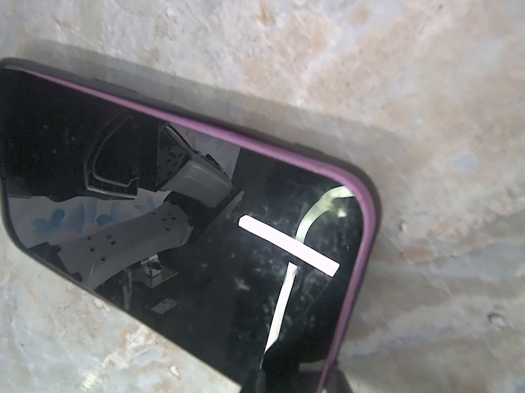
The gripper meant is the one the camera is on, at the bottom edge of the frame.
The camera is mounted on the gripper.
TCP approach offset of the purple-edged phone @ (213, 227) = 2.3 cm
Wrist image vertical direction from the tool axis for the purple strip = Up
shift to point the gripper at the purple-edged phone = Left by 2.4 cm, then up by 3.8 cm
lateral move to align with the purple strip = Left by 1.7 cm
